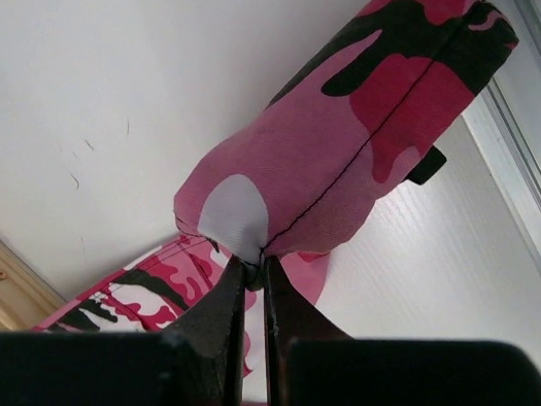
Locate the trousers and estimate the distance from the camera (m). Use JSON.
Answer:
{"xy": [343, 137], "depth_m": 0.152}

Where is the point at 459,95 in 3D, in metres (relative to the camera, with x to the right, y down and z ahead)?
(0.075, -0.043, 0.162)

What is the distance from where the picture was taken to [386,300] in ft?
0.955

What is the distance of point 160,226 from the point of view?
337 mm

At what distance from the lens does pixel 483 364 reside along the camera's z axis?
3.2 cm

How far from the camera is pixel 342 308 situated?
0.306 metres

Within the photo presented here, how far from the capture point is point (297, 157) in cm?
14.7

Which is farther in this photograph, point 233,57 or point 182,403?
point 233,57

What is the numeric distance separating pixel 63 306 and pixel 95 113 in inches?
7.74

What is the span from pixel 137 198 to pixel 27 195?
13.0cm

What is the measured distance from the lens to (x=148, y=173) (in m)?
0.321

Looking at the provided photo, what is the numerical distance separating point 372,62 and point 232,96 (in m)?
0.134

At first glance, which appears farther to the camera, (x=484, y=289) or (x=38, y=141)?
(x=38, y=141)

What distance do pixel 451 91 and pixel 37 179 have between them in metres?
0.355

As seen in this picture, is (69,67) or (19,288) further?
(19,288)

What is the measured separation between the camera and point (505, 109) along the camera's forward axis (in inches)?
9.11

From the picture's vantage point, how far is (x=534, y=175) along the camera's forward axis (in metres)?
0.234

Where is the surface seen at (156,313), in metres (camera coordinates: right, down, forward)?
(-0.103, 0.100, 0.359)
